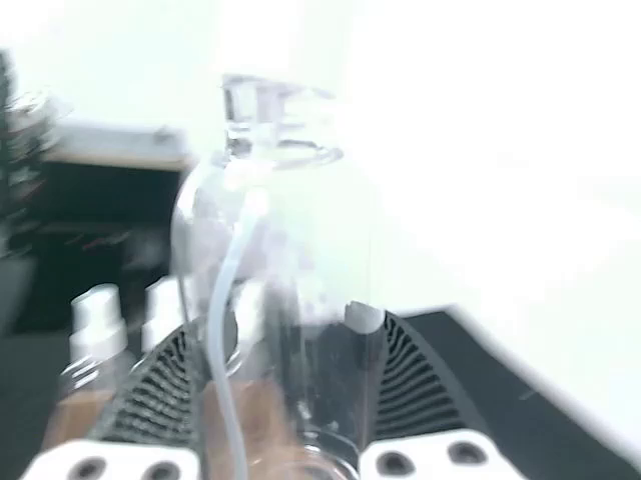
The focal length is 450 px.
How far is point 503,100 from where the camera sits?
0.567 meters

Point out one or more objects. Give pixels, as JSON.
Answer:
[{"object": "clear bottle", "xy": [285, 260]}]

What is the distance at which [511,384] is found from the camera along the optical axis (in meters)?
0.512

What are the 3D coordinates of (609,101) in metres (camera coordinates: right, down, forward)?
(0.295, -0.133, 0.457)

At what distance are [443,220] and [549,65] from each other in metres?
0.242

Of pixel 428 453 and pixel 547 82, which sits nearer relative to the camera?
pixel 428 453

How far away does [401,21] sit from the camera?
2.347 ft

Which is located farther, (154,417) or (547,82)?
(547,82)

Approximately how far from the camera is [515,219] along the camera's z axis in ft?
1.851

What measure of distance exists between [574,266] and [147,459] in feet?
1.732

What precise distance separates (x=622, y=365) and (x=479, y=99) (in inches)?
13.91

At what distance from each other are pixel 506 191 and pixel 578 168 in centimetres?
9.3

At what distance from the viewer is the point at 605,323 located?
47.9cm

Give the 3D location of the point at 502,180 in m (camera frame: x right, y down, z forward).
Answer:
(0.237, -0.068, 0.576)

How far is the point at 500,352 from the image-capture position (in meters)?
0.575

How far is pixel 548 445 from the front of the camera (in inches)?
16.74

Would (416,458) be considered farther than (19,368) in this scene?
No

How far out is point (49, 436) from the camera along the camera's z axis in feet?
1.119
